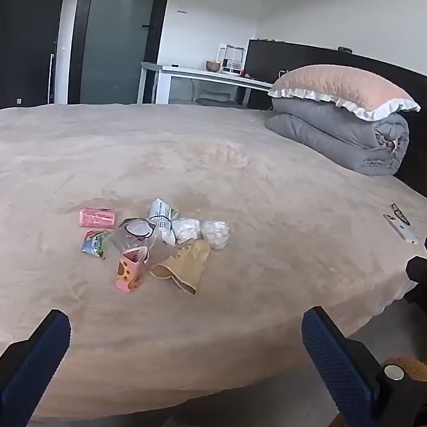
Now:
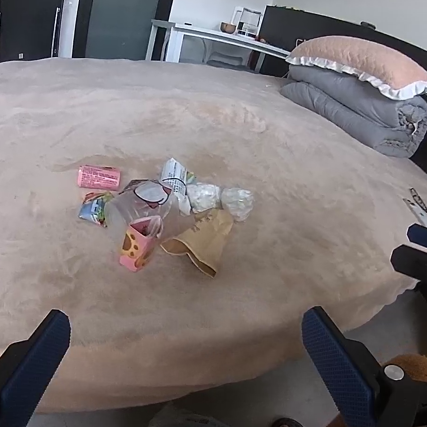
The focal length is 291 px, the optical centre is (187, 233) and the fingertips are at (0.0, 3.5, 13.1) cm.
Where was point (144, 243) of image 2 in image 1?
[134, 268]
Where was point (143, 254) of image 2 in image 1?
[135, 278]
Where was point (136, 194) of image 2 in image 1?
[127, 230]
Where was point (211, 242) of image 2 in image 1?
[191, 266]
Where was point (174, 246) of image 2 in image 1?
[160, 272]
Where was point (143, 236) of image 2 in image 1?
[133, 262]
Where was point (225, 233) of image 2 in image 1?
[203, 259]
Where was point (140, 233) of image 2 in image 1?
[131, 261]
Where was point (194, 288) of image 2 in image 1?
[179, 304]
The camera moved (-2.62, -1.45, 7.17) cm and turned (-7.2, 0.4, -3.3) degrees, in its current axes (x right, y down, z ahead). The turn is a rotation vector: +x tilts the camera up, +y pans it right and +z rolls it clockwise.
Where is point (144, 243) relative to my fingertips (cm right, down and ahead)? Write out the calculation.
Same point in image 1: (134, 268)
Lens distortion: too large to triangulate
Depth by eye: about 29.1 cm
Right of the camera = (x - centre x) * depth / focal length = (144 - 187) * 29.1 / 291 = -4.3 cm
Down from the camera = (y - centre y) * depth / focal length = (243 - 233) * 29.1 / 291 = 1.0 cm
Offset = (right, down, depth) - fingertips = (-4.3, 1.0, 29.1) - (0.0, 3.5, 13.1) = (-4.3, -2.5, 16.0) cm
Between the fingers? no
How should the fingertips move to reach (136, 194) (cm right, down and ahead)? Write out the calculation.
Same point in image 1: (127, 230)
Lens distortion: small
Corrected for the turn = (127, 230) rotated by (7.2, -0.4, 3.3) degrees = (126, 190)
Shift in x = 126 - 136 = -10 px
Pixels from centre = 126 - 187 = -61 px
Depth = (focal length * move right - pixels from centre * move ahead) / shift = (291 * (-2.62) - (-61) * 7.17) / (-10) = (-762.42 - (-437.37)) / (-10) = -325.05 / (-10) = 32.5 cm
Right of the camera = (x - centre x) * depth / focal length = (136 - 187) * 32.5 / 291 = -5.7 cm
Down from the camera = (y - centre y) * depth / focal length = (194 - 233) * 32.5 / 291 = -4.4 cm
Offset = (right, down, depth) - fingertips = (-5.7, -4.4, 32.5) - (0.0, 3.5, 13.1) = (-5.7, -7.9, 19.4) cm
Between the fingers? no
